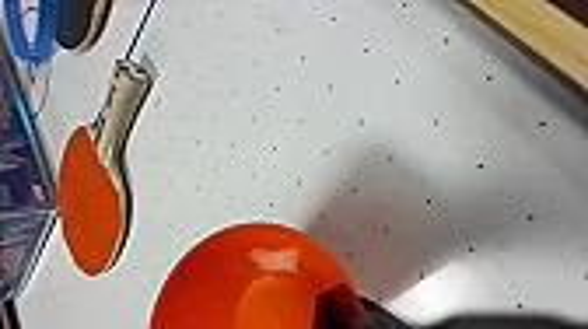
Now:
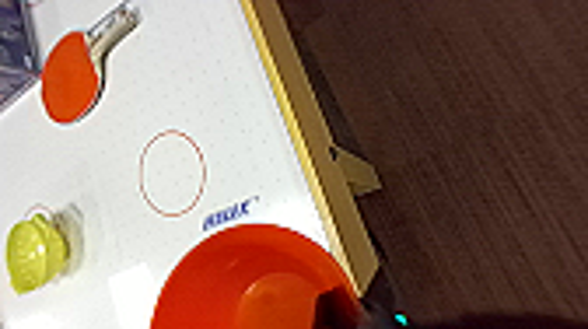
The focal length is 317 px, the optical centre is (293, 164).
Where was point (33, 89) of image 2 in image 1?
[55, 229]
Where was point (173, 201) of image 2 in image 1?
out of view
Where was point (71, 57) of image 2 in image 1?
[82, 169]
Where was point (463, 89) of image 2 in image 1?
out of view
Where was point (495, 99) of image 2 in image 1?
out of view
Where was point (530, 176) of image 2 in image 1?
out of view
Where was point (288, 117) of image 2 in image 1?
out of view
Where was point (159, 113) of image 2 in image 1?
hidden
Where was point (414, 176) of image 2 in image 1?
out of view
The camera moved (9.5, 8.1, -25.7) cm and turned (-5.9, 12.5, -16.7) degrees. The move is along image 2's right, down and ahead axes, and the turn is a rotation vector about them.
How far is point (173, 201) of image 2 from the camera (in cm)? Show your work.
Same point in image 1: out of view, so can't triangulate
Depth by eye ≈ 45.4 cm
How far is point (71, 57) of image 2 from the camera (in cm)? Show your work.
Same point in image 1: (82, 169)
Lens distortion: small
With the camera's turn undone = (82, 169) rotated by (5.9, -12.5, 16.7) degrees = (-26, 49)
Parallax in x = -26 - 71 = -97 px
Pixels from centre = -26 - 293 = -319 px
Depth = (focal length · move right - pixels from centre · move ahead) / parallax = (317 · 9.5 - (-319) · (-25.7)) / (-97) = (3011.5 - 8198.3) / (-97) = -5186.8 / (-97) = 53.5 cm
